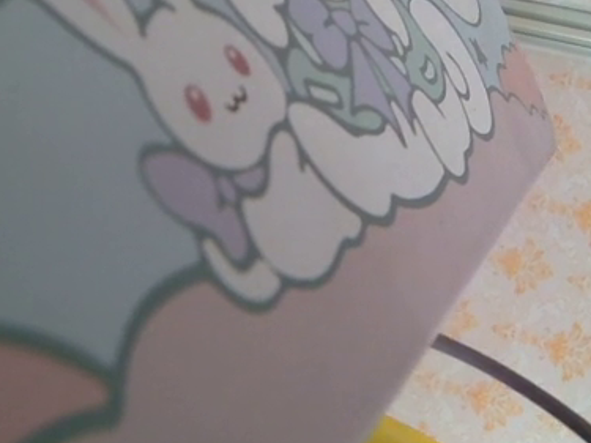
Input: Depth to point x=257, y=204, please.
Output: 63 millimeters
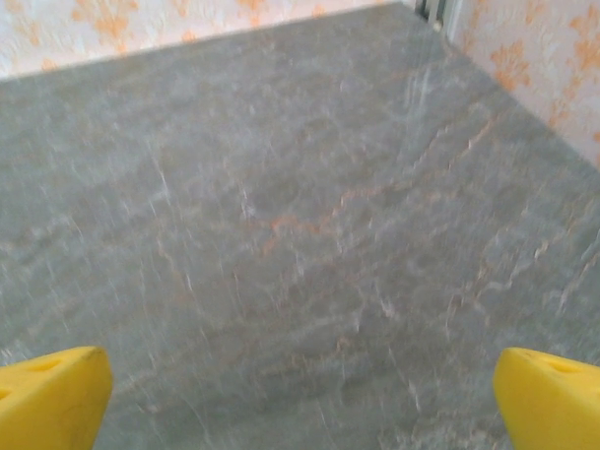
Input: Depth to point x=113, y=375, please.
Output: 182 millimeters
